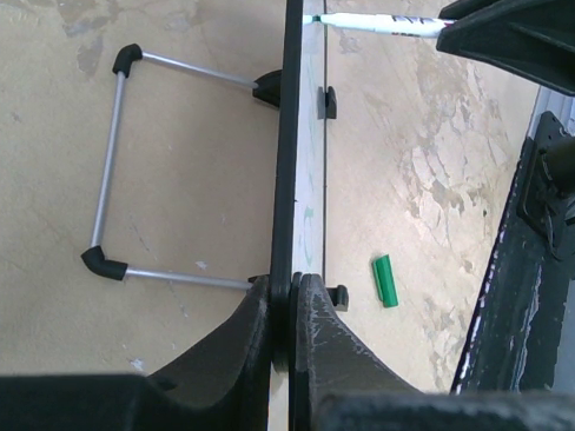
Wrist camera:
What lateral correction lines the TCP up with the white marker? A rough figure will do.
right: 6 cm

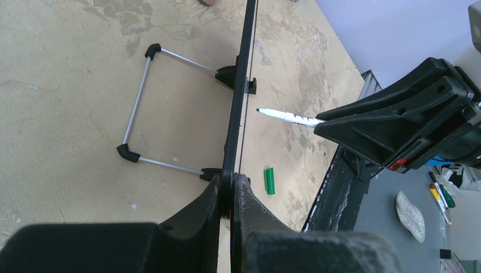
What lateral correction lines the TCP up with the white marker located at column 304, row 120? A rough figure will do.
right: 7 cm

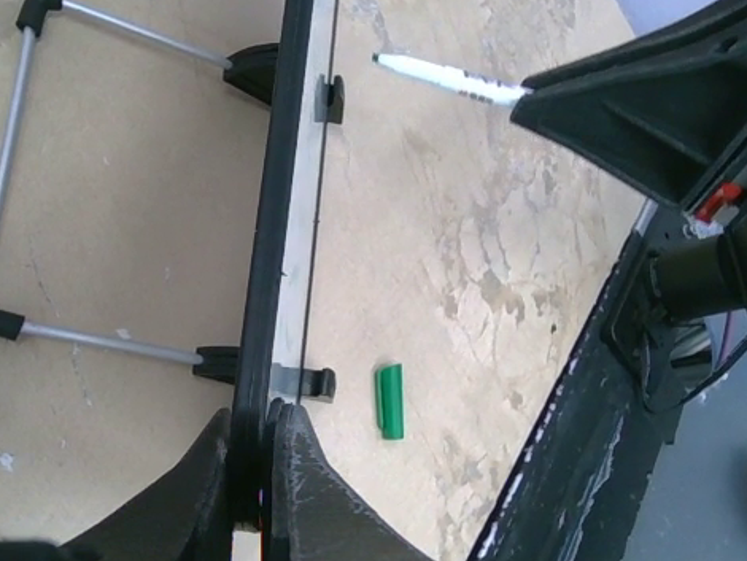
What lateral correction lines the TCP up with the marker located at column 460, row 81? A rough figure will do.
right: 8 cm

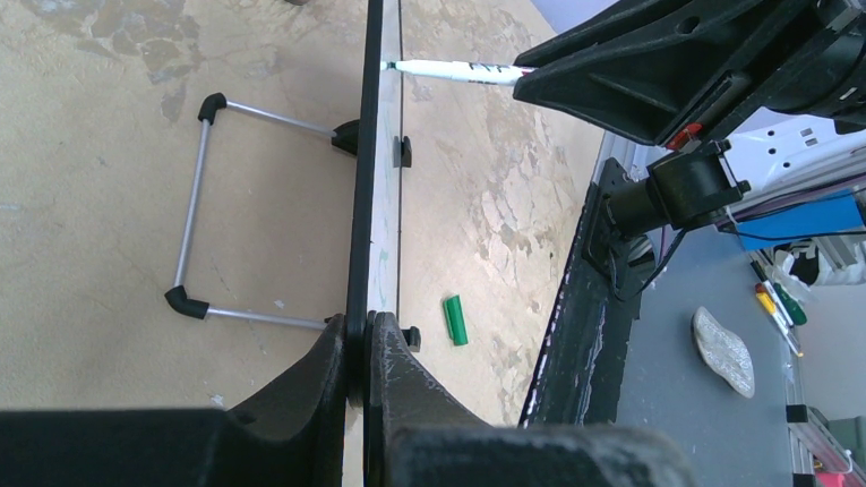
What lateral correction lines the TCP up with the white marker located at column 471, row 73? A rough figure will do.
right: 5 cm

